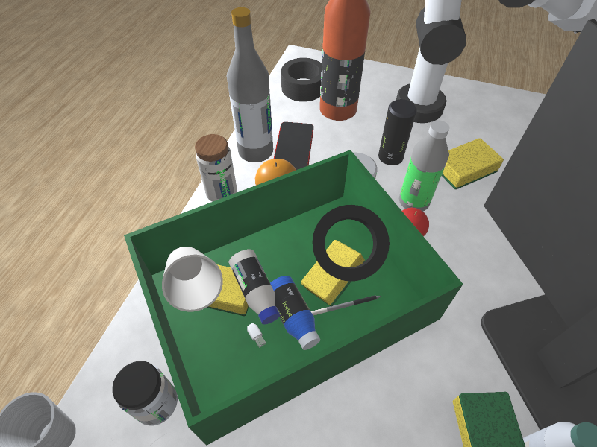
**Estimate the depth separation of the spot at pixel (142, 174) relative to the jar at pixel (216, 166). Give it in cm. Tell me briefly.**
My estimate is 126 cm.

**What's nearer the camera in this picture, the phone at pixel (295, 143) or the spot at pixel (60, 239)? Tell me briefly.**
The phone at pixel (295, 143), I think.

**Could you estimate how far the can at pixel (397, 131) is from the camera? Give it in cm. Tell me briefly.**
It's 82 cm away.

